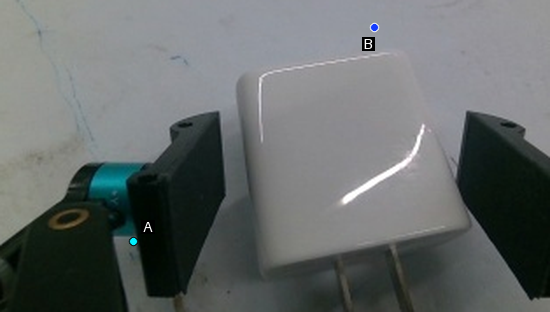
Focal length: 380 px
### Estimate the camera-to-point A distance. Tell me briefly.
Somewhere near 3.8 inches.

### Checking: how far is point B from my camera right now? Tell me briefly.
The depth is 5.3 inches.

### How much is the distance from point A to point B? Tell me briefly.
It comes to 4.1 inches.

